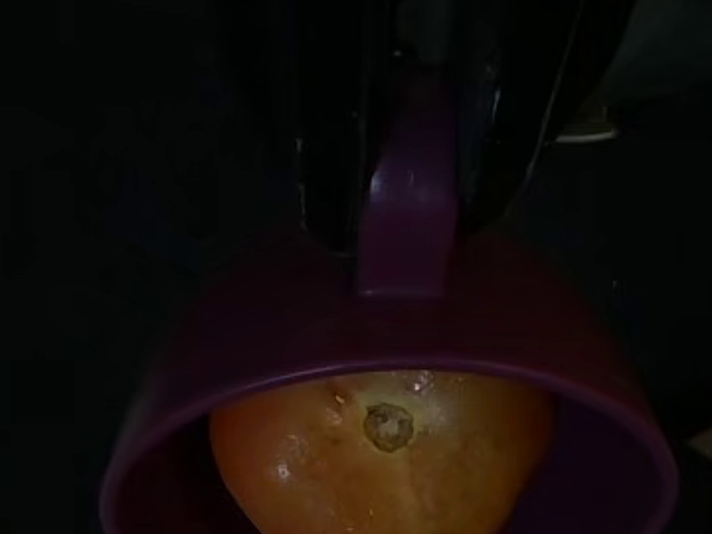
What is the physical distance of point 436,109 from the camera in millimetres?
83

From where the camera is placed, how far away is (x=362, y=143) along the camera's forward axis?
7.6cm

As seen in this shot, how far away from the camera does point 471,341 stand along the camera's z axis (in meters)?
0.09

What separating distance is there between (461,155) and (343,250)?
0.02 meters

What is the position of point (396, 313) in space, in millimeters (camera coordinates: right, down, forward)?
(4, 5, 91)

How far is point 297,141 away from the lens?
73 mm

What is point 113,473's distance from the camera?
4.47 inches

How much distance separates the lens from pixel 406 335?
0.09m

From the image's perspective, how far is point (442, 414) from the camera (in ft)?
0.37

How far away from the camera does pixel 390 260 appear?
88 mm

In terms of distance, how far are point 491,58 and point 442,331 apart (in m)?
0.03

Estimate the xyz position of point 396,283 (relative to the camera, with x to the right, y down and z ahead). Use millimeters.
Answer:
(4, 2, 91)
